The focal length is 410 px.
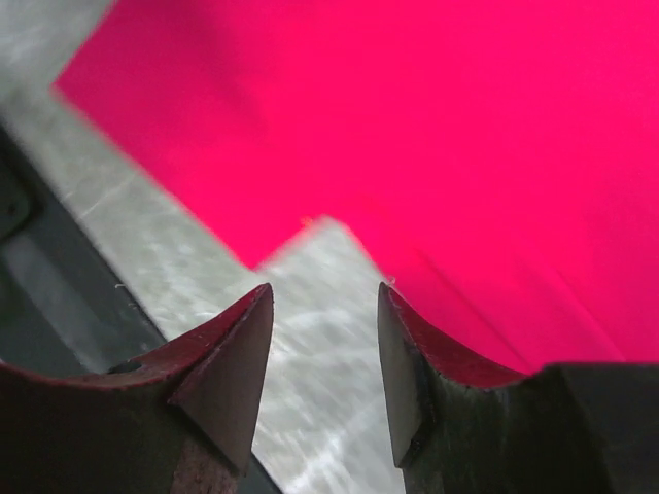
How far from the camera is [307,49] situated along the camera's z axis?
0.239m

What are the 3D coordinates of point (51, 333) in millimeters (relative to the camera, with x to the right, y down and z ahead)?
(-214, 67, 299)

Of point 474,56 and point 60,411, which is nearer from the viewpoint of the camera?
point 60,411

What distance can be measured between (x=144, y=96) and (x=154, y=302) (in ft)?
0.460

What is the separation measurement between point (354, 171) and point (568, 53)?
13.3 centimetres

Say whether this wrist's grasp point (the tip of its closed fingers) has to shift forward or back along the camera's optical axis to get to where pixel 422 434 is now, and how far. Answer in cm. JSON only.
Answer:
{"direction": "back", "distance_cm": 7.9}

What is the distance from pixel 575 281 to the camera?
234mm

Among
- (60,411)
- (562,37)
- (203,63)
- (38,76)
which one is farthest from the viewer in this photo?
(38,76)

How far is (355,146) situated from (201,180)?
0.104m

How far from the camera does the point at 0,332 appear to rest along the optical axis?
1.005ft

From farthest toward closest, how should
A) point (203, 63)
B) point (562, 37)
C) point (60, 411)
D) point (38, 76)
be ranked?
point (38, 76)
point (203, 63)
point (562, 37)
point (60, 411)

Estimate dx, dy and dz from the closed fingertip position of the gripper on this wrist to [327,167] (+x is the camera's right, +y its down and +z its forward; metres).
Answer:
(-0.001, -0.066, 0.099)

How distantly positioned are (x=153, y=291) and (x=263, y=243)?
9.0cm

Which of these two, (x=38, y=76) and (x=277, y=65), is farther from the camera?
(x=38, y=76)

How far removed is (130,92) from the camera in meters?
0.266

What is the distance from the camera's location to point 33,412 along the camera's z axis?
0.039 meters

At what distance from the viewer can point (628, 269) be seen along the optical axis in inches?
8.98

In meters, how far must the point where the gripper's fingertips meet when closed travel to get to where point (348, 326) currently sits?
0.120

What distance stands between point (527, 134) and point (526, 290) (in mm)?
91

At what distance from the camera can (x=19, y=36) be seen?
27.5 cm

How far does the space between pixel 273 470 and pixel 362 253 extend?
6.80 inches

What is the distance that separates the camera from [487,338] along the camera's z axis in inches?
9.75

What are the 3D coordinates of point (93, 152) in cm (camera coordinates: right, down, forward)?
(-17.0, -6.4, 27.8)

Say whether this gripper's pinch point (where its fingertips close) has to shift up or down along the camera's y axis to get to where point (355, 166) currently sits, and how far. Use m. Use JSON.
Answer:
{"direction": "up", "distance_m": 0.066}

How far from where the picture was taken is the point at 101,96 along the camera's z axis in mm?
270

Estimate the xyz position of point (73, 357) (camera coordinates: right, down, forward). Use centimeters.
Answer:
(-19.7, 8.4, 29.8)

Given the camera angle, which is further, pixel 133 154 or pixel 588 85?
pixel 133 154
